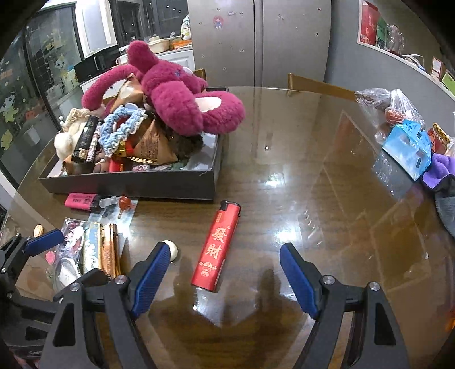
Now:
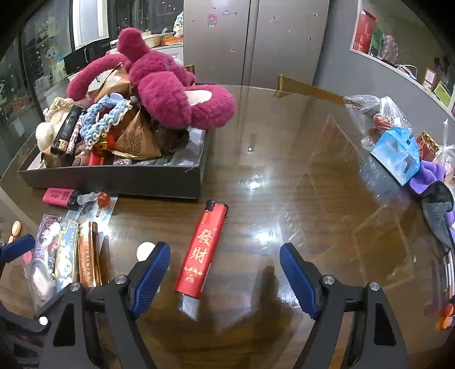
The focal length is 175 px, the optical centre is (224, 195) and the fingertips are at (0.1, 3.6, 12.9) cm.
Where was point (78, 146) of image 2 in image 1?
[98, 154]
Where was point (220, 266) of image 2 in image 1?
[235, 262]
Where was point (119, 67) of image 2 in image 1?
[131, 78]
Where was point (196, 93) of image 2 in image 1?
[206, 100]
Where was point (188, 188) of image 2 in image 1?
[203, 190]
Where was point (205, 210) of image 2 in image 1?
[219, 210]
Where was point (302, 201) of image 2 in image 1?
[320, 199]
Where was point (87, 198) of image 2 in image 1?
[108, 202]
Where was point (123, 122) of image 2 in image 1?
[139, 130]
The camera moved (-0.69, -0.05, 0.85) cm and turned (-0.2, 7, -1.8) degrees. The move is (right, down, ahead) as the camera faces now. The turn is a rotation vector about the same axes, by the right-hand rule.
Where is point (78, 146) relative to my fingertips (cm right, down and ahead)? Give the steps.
In image 1: (98, 154)
Lens distortion: too large to triangulate
Estimated depth ~ 14.2 cm
Right of the camera ~ -16.6 cm
Down from the camera ~ -5.6 cm
Offset = (right, down, depth) - fingertips = (-16.6, -5.6, 14.2) - (0.1, 3.6, 12.9) = (-16.7, -9.2, 1.3) cm
Between the fingers? no
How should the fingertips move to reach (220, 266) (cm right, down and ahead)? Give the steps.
In image 1: (235, 262)
Lens distortion: small
With the camera's turn undone = (235, 262) rotated by (0.2, -7, 1.8) degrees = (211, 261)
Disparity in x = 211 - 220 = -9 px, too small to triangulate
Estimated depth ~ 12.7 cm
Right of the camera ~ -0.3 cm
Down from the camera ~ 5.5 cm
Offset = (right, down, depth) - fingertips = (-0.3, 5.5, 12.7) - (0.1, 3.6, 12.9) = (-0.4, 1.9, -0.2) cm
Between the fingers? maybe
